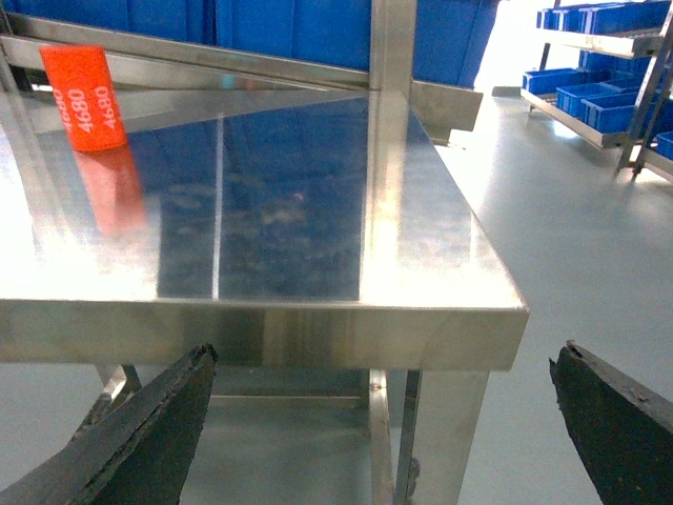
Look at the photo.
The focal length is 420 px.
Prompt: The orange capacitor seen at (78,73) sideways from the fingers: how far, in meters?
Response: left by 0.232

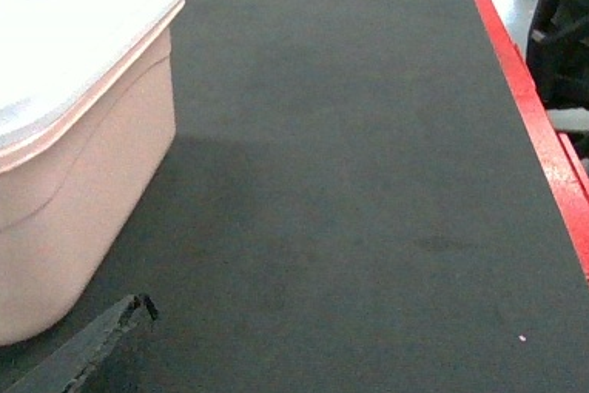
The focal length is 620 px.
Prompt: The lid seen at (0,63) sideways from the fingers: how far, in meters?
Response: left by 0.196

